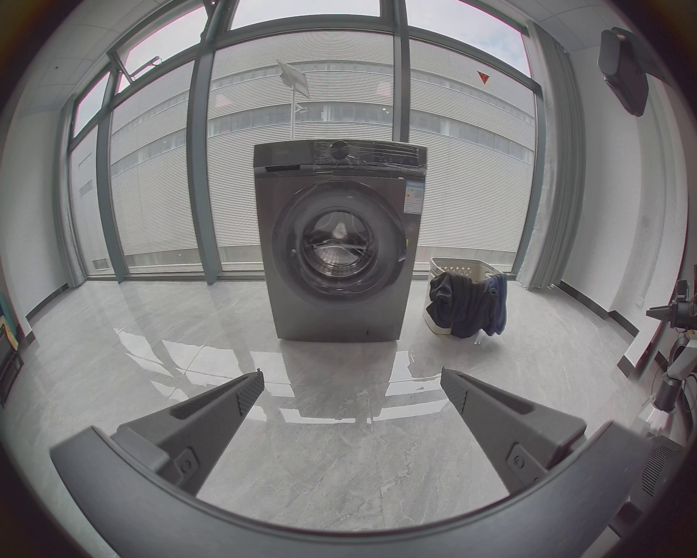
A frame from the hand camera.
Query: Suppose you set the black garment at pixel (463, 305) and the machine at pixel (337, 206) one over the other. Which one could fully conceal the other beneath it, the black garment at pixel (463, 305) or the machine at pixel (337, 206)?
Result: the machine
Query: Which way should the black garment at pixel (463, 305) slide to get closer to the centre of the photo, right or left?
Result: left
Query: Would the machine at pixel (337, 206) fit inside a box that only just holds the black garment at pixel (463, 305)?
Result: no
